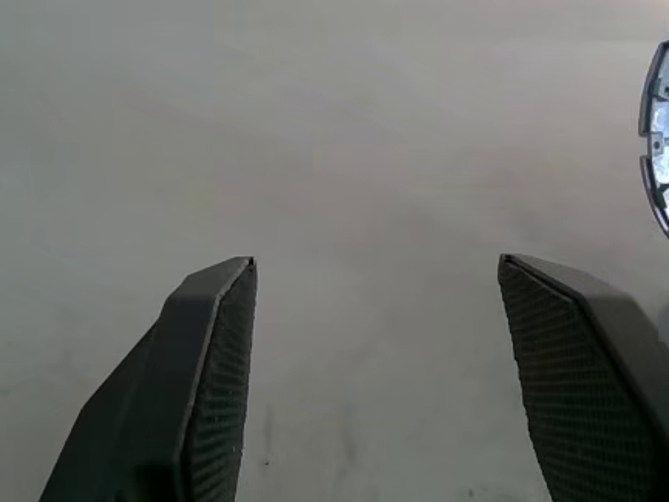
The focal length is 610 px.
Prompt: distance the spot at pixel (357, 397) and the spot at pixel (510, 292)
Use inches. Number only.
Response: 3

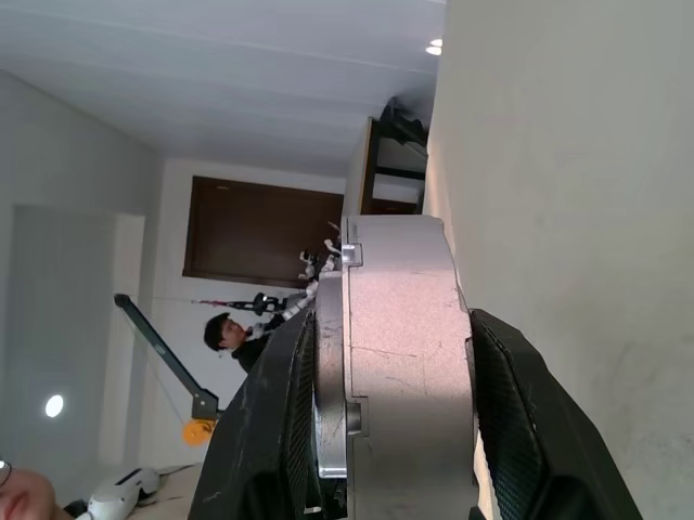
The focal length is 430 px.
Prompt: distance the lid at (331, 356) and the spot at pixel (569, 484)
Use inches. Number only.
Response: 2

